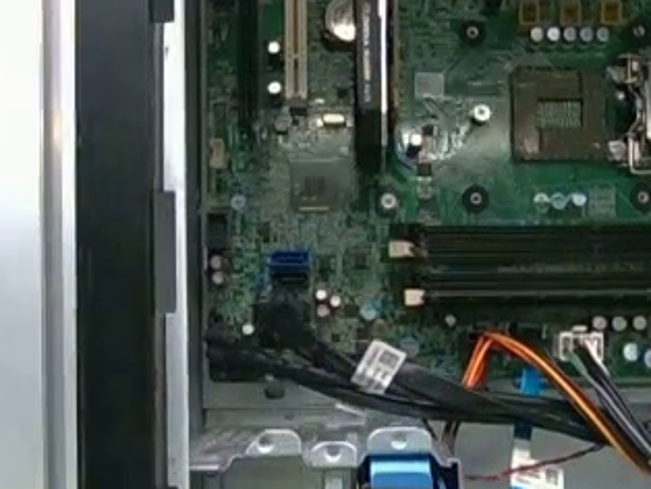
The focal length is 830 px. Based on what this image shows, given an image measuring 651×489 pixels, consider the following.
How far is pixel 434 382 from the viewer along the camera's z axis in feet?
0.954

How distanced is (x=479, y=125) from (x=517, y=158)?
22 millimetres

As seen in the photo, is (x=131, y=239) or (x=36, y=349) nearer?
(x=131, y=239)

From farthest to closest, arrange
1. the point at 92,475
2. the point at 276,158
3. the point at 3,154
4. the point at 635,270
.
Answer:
the point at 3,154 > the point at 276,158 > the point at 635,270 > the point at 92,475

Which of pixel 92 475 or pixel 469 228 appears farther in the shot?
pixel 469 228

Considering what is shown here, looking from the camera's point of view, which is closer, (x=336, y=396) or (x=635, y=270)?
(x=336, y=396)

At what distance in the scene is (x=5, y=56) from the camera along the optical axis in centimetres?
40.6

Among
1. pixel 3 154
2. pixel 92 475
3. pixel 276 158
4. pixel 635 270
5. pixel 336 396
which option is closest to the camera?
pixel 92 475

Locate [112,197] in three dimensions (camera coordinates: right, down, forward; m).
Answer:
(-0.053, -0.011, 0.212)

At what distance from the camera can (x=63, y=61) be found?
40.6cm

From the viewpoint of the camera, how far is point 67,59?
406 mm

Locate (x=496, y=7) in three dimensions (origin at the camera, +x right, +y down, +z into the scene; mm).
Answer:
(77, -105, 380)

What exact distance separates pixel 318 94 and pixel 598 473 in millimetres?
216

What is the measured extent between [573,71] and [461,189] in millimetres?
73

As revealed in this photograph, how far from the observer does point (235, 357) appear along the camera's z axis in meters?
0.329

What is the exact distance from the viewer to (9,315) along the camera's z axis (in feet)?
1.272

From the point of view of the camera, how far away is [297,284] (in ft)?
1.176

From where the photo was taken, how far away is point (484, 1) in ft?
1.259

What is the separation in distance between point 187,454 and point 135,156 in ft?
0.253

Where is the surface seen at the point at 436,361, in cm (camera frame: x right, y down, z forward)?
(4.9, 5.2, 35.8)

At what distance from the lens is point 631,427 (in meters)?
0.300

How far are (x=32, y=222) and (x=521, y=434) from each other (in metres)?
0.243
